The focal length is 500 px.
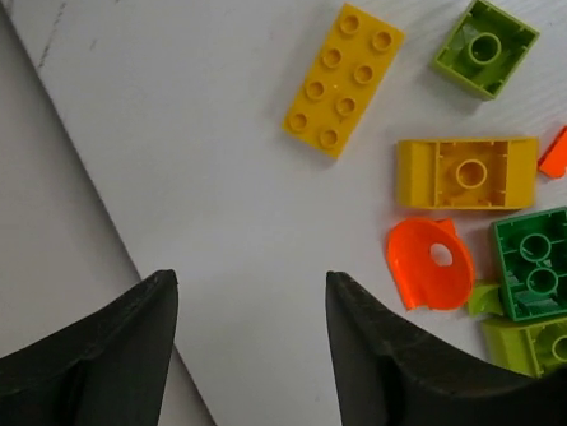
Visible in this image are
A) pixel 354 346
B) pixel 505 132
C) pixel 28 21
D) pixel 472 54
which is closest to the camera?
pixel 354 346

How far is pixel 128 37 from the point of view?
267 mm

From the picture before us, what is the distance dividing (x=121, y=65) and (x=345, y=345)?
21.9 centimetres

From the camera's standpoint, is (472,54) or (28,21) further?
(28,21)

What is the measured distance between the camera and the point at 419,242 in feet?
0.816

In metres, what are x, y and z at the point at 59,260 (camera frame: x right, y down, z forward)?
(-0.127, 0.027, 0.276)

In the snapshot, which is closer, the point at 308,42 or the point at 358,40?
the point at 358,40

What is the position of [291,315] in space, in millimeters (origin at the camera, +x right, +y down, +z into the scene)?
(4, 57, 275)

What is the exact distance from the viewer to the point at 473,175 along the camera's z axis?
23.3cm

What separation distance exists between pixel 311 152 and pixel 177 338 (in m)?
0.132

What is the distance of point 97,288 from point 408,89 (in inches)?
7.83

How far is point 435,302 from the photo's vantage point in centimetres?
25.1

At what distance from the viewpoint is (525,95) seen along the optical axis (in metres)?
0.240

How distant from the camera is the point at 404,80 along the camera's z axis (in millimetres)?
248

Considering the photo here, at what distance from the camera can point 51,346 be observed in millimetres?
88

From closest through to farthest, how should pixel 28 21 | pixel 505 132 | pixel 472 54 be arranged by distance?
pixel 472 54 → pixel 505 132 → pixel 28 21

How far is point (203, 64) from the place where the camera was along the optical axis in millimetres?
262

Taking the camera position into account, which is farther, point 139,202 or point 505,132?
point 139,202

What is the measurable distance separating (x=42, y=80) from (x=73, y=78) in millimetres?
20

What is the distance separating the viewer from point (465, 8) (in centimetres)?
23.9

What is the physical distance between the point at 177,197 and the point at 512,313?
179 mm

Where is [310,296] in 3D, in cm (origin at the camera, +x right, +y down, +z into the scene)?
(1.4, 4.6, 27.1)
